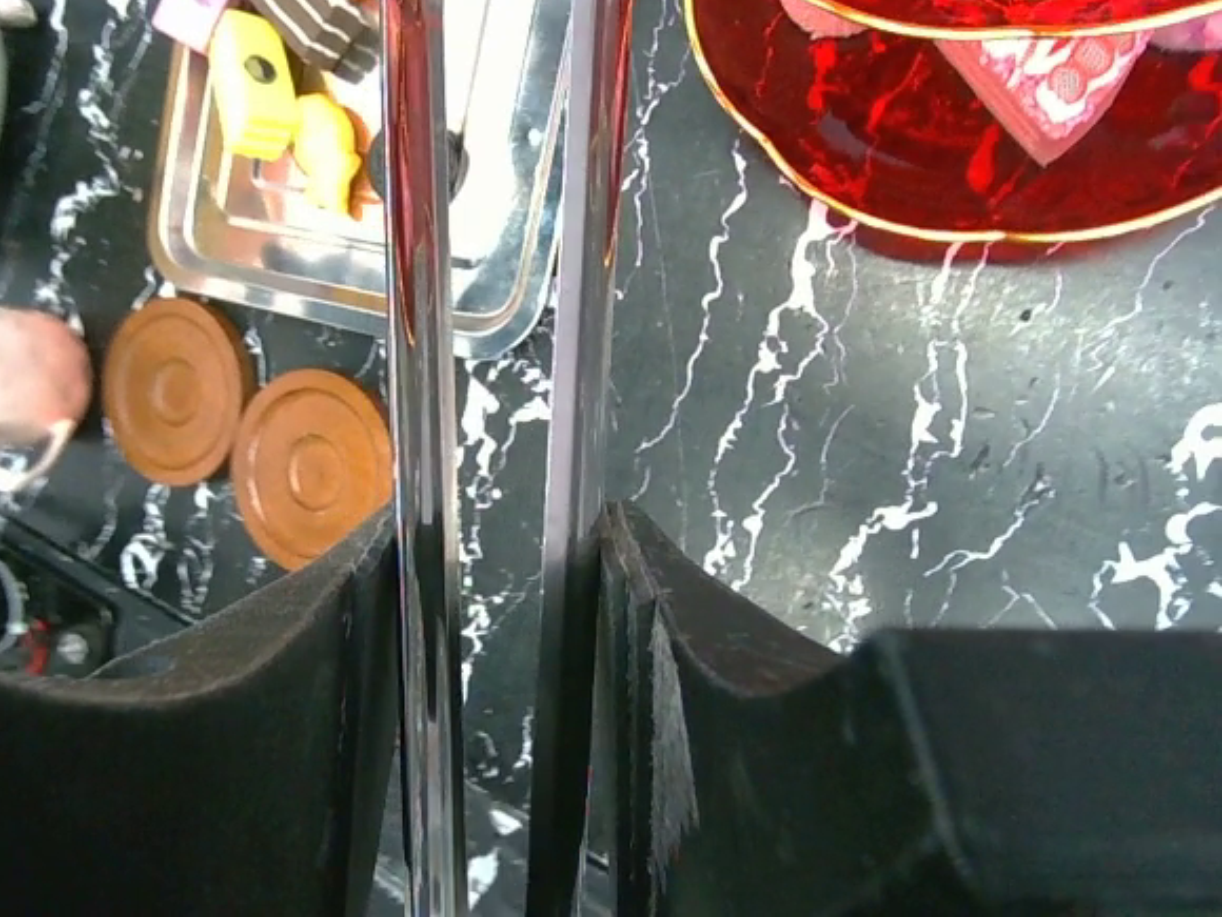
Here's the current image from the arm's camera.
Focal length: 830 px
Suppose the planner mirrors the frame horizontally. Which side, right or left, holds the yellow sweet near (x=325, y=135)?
right
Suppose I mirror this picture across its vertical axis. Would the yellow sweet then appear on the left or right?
right
